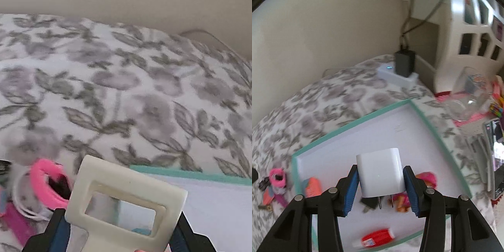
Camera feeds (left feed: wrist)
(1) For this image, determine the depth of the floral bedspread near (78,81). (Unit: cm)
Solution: 34 centimetres
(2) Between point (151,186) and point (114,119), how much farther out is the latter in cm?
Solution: 21 centimetres
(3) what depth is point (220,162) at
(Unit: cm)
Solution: 31 centimetres
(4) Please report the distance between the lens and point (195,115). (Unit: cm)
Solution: 34 centimetres
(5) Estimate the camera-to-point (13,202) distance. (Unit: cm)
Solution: 25 centimetres
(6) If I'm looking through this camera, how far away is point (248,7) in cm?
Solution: 40 centimetres
